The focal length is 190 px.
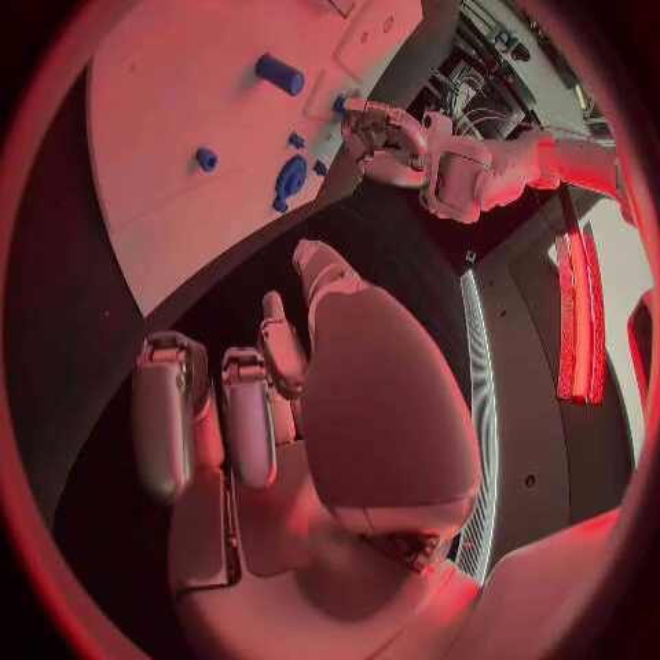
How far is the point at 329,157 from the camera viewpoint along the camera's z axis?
1.004 ft

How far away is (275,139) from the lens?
16.5 cm

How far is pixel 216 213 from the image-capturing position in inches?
6.67

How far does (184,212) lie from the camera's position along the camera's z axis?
0.413ft

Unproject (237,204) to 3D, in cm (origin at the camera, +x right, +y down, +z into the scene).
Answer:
(-10.8, -12.3, 19.0)

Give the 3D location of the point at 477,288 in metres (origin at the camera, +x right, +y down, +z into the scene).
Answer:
(2.064, -0.457, 1.987)

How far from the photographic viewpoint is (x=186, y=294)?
0.220 metres

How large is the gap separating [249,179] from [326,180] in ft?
0.911

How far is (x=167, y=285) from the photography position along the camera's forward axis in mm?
161

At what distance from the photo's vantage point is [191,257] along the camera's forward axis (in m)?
0.177

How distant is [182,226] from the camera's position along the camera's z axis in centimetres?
13.3

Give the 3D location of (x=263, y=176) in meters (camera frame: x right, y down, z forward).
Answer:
(-0.080, -0.157, 0.197)

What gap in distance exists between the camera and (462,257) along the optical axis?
213.2 centimetres

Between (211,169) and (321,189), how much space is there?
0.361 meters
